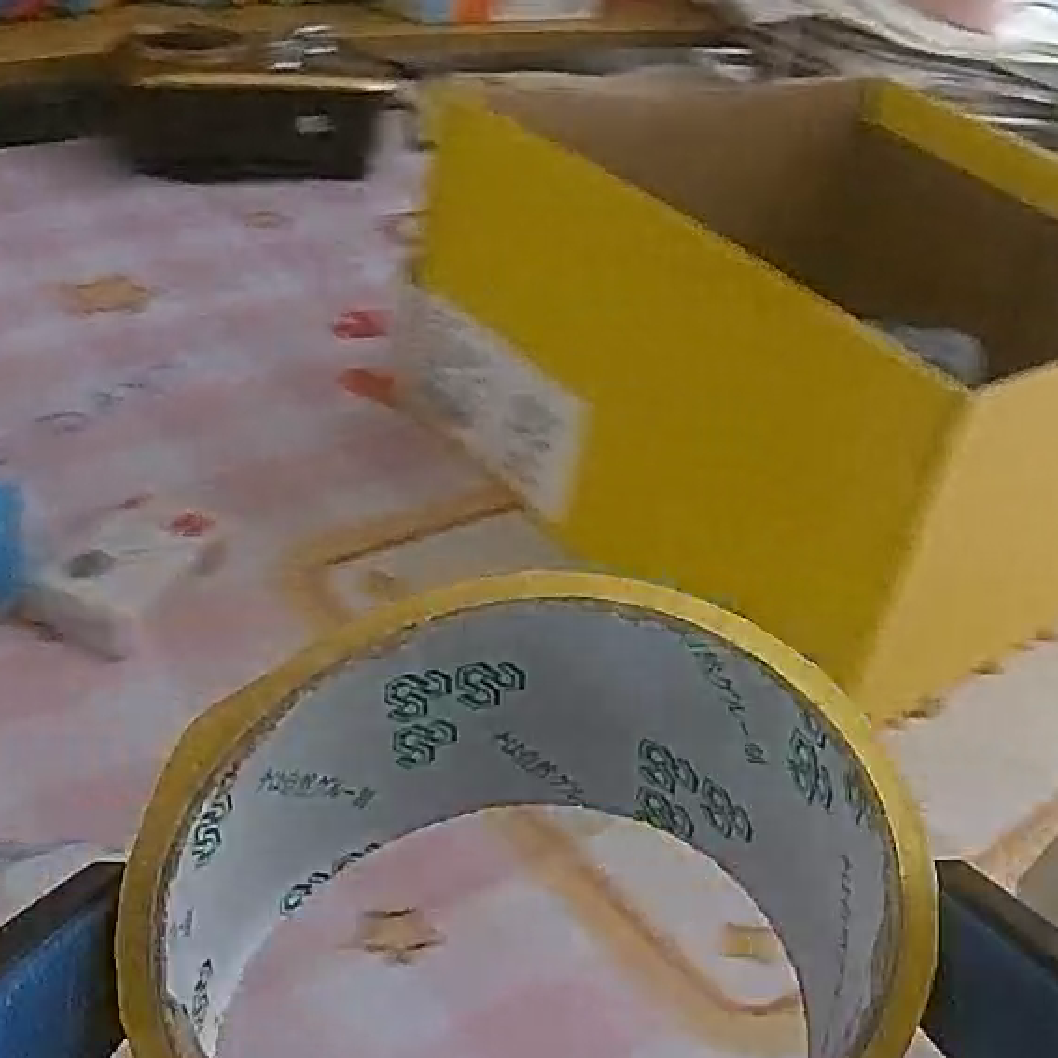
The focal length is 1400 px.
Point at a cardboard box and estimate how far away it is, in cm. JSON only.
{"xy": [650, 299], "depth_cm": 38.9}
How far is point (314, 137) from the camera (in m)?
0.655
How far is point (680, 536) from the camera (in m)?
0.404
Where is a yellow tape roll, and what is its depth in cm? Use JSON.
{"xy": [527, 687], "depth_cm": 15.4}
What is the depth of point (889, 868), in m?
0.122
